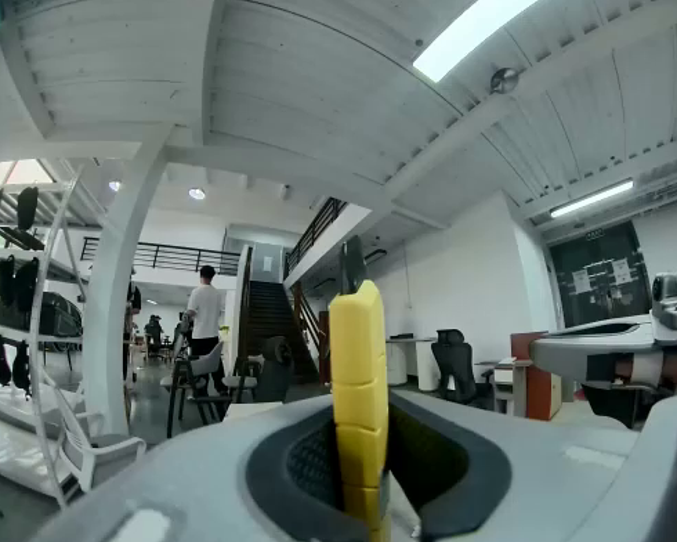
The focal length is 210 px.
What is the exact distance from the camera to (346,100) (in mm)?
1418

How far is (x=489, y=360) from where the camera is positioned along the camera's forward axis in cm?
200.8

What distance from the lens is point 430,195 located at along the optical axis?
8.144 feet

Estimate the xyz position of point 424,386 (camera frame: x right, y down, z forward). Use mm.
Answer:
(1136, 1557, 2388)

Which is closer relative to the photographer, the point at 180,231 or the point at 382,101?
the point at 382,101

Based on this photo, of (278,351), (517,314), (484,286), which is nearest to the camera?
(278,351)

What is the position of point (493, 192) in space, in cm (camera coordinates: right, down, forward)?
(201.0, -108.3, 223.0)

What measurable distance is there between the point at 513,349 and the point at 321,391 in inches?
103.83

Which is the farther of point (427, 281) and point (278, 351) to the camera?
point (427, 281)

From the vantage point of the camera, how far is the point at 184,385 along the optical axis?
1293mm

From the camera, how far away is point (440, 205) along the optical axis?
265.4 cm

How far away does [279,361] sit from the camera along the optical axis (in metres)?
1.15

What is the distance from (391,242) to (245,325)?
9.674ft

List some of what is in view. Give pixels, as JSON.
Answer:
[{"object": "yellow utility knife", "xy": [361, 418]}]

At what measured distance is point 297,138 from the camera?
1800 mm

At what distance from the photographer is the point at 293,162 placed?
1921 millimetres

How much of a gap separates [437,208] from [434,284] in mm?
1159

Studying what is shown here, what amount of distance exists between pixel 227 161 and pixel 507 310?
3318 mm
